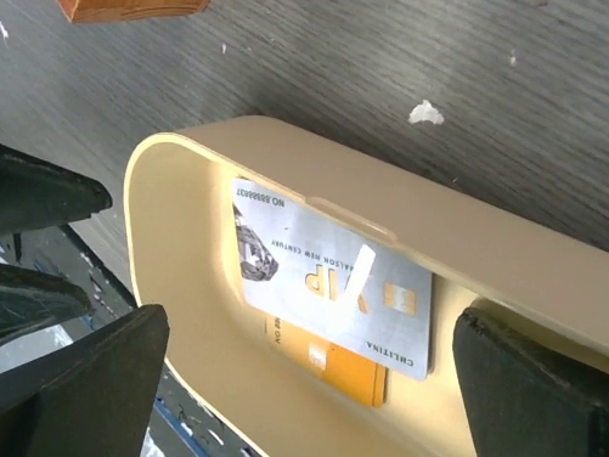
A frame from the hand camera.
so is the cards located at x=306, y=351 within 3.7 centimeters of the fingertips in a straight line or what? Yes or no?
No
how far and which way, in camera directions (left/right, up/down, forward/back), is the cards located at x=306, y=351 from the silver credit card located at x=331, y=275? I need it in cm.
0.9 left, 3.1 down and 2.9 forward
